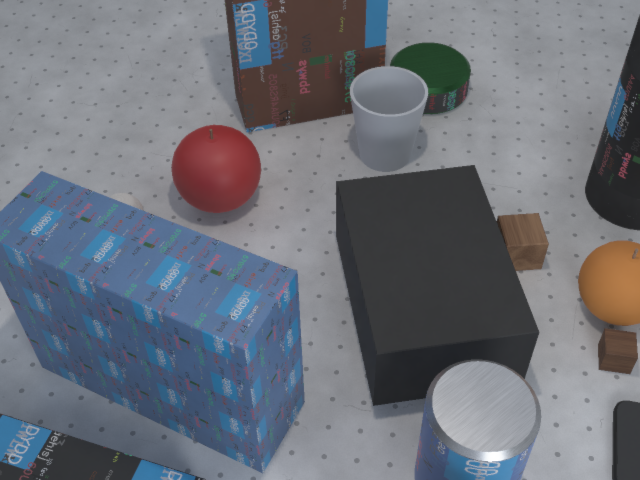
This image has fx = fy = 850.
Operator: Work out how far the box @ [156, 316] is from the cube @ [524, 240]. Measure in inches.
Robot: 13.6 in.
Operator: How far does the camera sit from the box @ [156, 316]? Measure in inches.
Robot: 20.9 in.
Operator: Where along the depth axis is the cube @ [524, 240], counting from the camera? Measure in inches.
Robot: 28.8 in.
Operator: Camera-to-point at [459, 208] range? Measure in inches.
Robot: 27.7 in.
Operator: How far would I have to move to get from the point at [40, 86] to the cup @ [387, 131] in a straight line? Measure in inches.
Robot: 15.9 in.
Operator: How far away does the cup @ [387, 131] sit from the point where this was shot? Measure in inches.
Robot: 31.0 in.
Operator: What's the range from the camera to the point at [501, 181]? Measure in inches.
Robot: 32.6 in.
